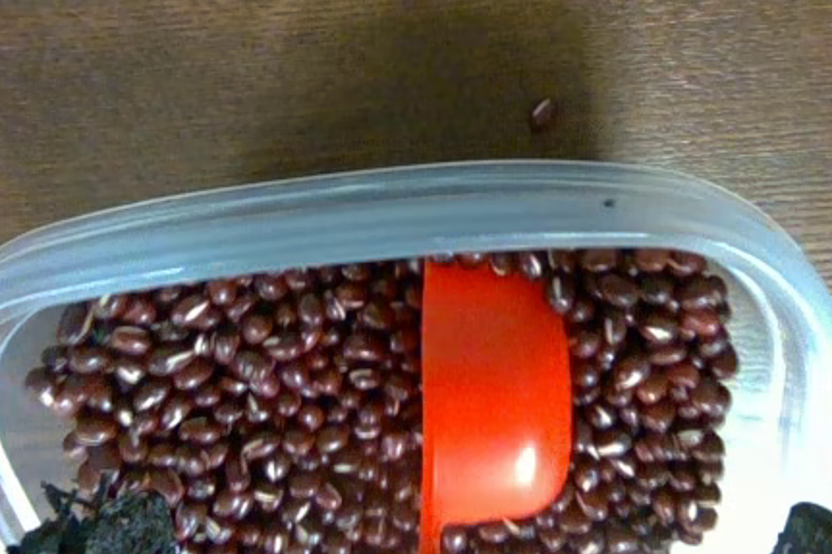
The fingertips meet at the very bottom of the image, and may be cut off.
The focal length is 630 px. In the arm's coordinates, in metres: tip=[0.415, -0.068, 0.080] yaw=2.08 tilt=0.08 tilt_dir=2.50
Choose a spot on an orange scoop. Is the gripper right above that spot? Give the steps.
Orange scoop: at (495, 358)
Where the gripper would land: (473, 433)
Gap right in the picture ≈ 0.004 m
Gap up in the picture ≈ 0.013 m
Picture right, in the arm's axes = (cos(yaw), sin(yaw)) = (cos(2.08), sin(2.08)) = (-0.487, 0.873)
Picture up, in the arm's axes = (-sin(yaw), cos(yaw)) = (-0.873, -0.487)
Move = gap right × picture right + gap up × picture up = 0.004 × (-0.487, 0.873) + 0.013 × (-0.873, -0.487) = (-0.013, -0.003) m
New position = tip + move = (0.415, -0.068) + (-0.013, -0.003) = (0.402, -0.071) m
Distance to move = √((-0.013)² + (-0.003)²) = 0.013 m
Lined up (within 0.02 m)? 0.013 < 0.02, so yes
